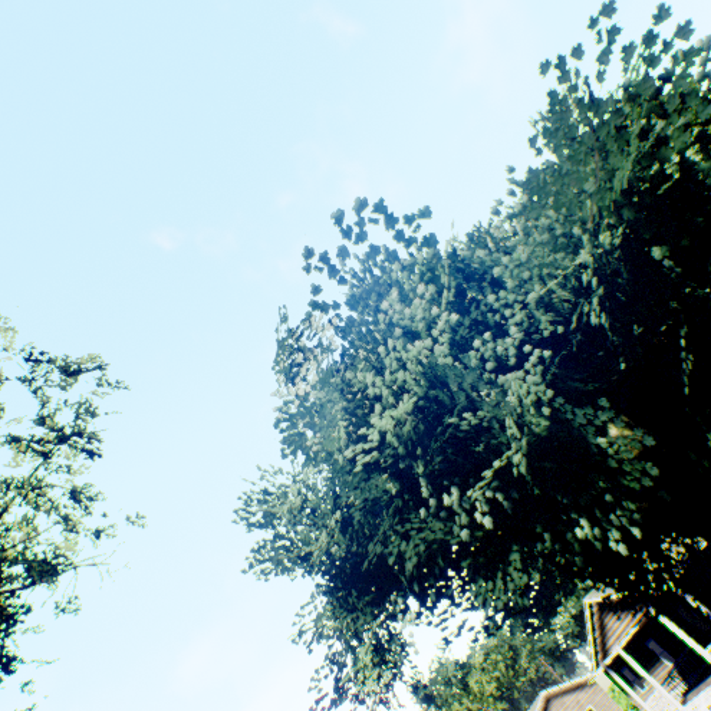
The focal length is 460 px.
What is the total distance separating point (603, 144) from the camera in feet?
18.5

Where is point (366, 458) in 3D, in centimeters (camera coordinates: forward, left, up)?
(743, -18, -167)

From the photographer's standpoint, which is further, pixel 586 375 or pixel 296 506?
pixel 296 506

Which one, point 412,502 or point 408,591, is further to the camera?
point 408,591

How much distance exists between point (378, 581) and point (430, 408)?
16.7ft

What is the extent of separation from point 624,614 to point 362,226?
1022 inches

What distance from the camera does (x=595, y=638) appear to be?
27.3 m

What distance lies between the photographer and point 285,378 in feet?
36.7

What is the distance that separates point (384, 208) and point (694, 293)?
17.8 ft

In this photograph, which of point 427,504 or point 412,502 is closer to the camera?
point 412,502

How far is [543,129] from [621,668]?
137 ft

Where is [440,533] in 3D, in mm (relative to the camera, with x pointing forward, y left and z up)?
(7676, -1387, -2937)

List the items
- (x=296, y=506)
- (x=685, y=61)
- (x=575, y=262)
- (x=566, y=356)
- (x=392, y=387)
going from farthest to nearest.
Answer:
(x=296, y=506)
(x=566, y=356)
(x=392, y=387)
(x=575, y=262)
(x=685, y=61)

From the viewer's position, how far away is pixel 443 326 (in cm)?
784

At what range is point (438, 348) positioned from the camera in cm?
798

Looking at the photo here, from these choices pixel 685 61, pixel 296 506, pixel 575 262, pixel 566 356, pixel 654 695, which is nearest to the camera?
pixel 685 61

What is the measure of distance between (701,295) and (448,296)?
3973 mm

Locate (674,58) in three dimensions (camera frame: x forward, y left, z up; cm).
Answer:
(485, -330, 308)

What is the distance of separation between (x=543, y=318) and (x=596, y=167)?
8.92ft

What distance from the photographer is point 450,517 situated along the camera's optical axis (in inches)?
317

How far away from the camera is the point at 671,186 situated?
5.54 metres

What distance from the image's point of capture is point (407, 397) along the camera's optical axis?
7.09m

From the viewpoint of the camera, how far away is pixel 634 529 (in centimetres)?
572
